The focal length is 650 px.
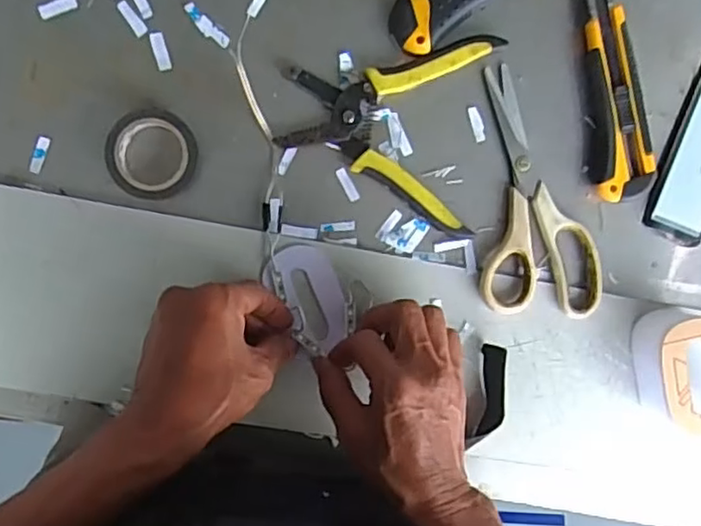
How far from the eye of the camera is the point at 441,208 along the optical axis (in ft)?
1.529

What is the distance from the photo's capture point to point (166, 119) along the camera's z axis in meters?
0.446

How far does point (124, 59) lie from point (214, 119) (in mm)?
72

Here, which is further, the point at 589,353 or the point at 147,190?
the point at 589,353

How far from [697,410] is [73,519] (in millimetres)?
413

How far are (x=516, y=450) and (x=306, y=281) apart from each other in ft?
0.674

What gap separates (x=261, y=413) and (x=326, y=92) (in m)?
0.235

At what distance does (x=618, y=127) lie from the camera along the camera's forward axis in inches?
18.47

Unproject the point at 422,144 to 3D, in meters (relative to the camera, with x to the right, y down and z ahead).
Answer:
(0.053, -0.086, 0.475)

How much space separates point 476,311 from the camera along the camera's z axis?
48.6cm

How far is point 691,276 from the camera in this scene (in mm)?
506

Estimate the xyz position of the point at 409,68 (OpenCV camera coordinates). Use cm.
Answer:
(4.1, -13.7, 45.9)

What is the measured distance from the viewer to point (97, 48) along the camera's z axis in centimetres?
44.3

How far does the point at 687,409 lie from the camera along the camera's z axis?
463 millimetres

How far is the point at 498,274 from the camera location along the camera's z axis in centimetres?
49.1

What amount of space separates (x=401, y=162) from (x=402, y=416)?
0.605ft

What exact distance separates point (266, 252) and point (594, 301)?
9.57 inches

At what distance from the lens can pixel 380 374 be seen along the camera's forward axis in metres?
0.397

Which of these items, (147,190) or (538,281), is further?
(538,281)

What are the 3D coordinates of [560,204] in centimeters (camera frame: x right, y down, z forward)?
(16.0, -4.4, 49.8)

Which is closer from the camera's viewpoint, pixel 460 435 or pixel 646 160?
pixel 460 435
